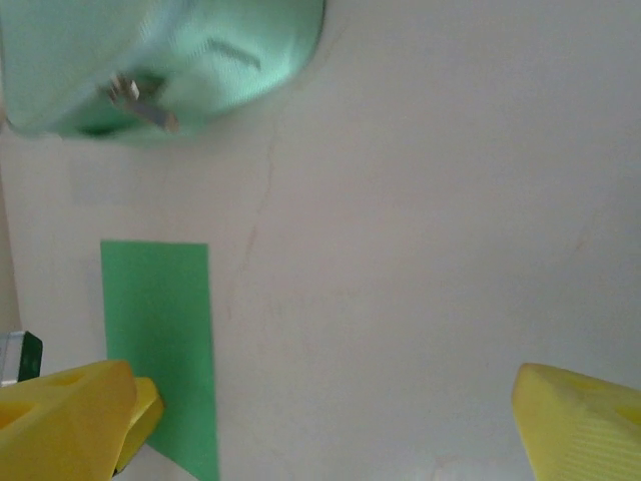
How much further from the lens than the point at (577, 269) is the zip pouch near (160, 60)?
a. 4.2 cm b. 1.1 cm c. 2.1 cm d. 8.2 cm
a
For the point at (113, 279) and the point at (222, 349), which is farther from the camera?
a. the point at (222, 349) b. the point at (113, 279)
b
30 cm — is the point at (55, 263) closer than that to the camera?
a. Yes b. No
b
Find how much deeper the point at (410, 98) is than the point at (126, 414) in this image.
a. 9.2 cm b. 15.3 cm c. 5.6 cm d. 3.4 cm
a
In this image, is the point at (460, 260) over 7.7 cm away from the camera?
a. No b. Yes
b
